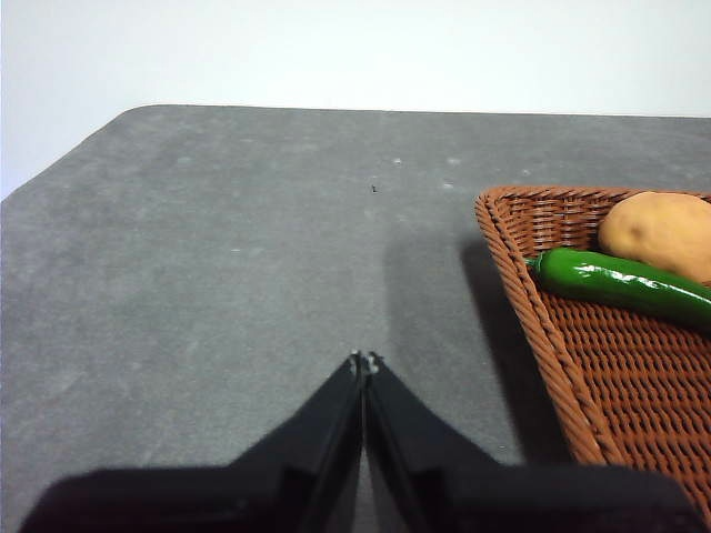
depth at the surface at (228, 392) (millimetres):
278
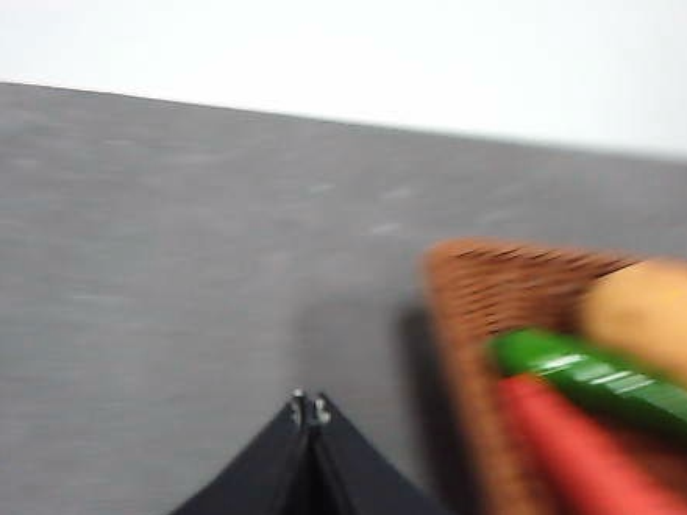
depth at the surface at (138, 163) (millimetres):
591
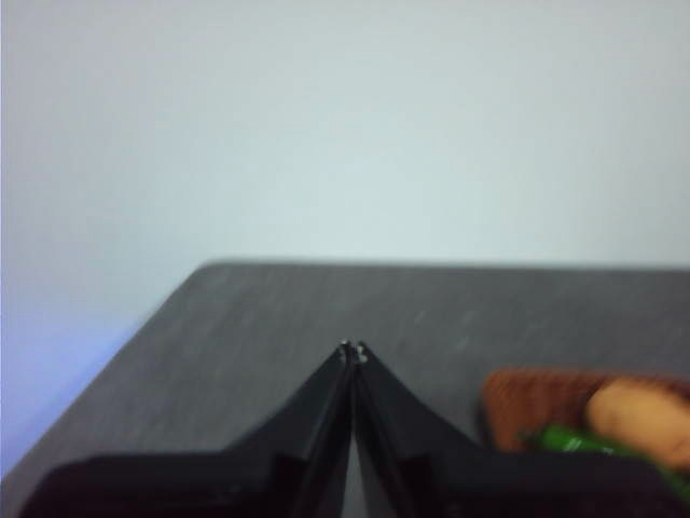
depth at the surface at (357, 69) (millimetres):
729
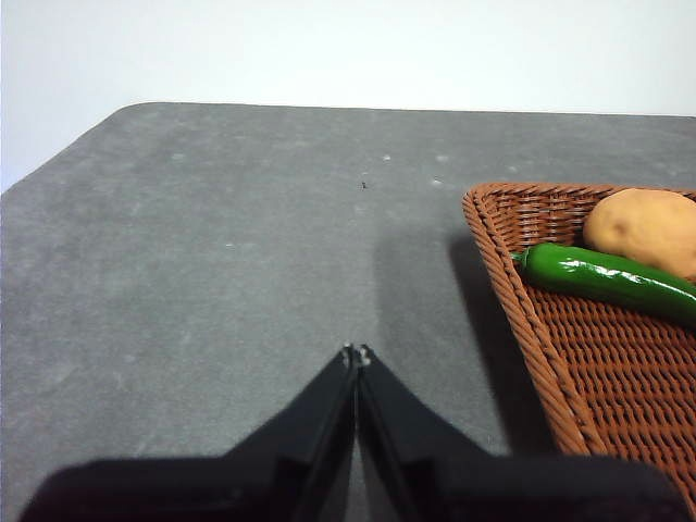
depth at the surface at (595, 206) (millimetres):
370
